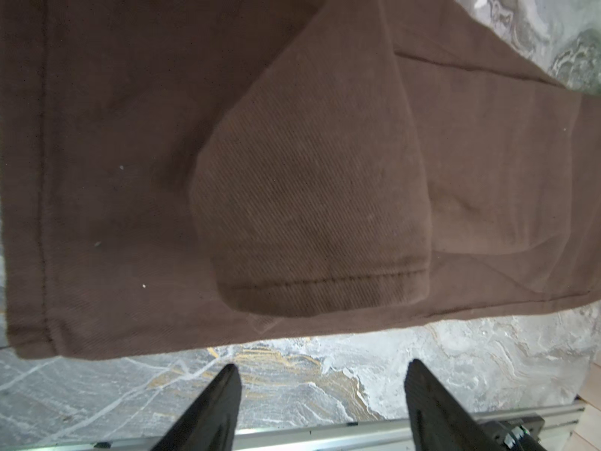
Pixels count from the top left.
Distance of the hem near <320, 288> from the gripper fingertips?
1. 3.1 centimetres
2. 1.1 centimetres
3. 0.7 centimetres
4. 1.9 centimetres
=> 1
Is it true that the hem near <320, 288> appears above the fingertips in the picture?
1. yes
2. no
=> 1
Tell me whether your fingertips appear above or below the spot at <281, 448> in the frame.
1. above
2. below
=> 1
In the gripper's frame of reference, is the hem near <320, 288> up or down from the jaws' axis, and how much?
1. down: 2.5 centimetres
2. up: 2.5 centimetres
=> 2
